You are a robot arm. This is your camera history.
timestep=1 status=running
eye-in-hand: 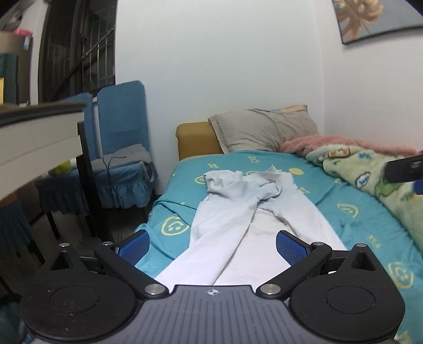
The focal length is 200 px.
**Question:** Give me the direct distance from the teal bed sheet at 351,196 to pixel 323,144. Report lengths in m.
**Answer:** ~0.357 m

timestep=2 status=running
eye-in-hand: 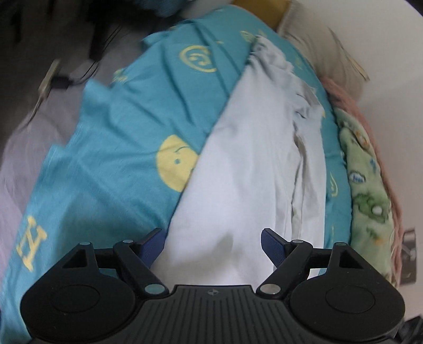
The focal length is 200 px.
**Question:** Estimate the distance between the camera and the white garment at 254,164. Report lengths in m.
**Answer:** It's 0.271 m away.

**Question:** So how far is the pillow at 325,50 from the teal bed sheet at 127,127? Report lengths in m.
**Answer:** Approximately 1.021 m.

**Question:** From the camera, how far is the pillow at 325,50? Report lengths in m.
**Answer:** That's 0.692 m.

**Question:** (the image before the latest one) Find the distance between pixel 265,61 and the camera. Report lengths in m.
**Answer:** It's about 1.127 m away.

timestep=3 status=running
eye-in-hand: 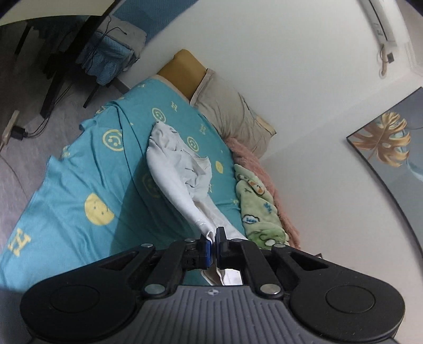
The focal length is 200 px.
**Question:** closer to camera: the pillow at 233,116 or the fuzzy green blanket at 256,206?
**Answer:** Pretty sure it's the fuzzy green blanket.

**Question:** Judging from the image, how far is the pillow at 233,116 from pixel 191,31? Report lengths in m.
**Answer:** I get 0.644 m.

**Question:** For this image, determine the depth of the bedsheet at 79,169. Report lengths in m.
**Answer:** It's roughly 0.355 m from the lens.

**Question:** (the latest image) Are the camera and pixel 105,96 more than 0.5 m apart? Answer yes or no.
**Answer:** Yes

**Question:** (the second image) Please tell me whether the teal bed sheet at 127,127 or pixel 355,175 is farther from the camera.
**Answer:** Pixel 355,175 lies farther out.

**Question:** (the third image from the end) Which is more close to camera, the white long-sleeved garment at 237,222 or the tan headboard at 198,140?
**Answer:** The white long-sleeved garment, by the look of it.

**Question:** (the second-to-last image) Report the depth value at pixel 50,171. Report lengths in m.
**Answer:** 0.135 m from the camera.

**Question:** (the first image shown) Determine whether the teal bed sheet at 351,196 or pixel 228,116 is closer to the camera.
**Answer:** The nearer one is the teal bed sheet at 351,196.

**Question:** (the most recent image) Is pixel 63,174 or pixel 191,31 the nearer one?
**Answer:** Closer: pixel 63,174

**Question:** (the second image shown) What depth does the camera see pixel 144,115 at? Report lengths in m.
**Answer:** Somewhere near 0.202 m.

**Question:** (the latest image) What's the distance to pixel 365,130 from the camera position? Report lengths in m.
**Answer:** It's about 1.040 m away.

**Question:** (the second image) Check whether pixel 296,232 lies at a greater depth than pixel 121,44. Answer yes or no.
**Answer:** No

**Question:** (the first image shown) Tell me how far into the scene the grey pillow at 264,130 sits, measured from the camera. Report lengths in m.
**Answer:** Close to 1.075 m.

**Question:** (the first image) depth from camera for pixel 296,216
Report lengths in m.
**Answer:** It's 0.419 m away.

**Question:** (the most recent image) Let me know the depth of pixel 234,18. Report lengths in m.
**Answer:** 0.907 m, roughly.

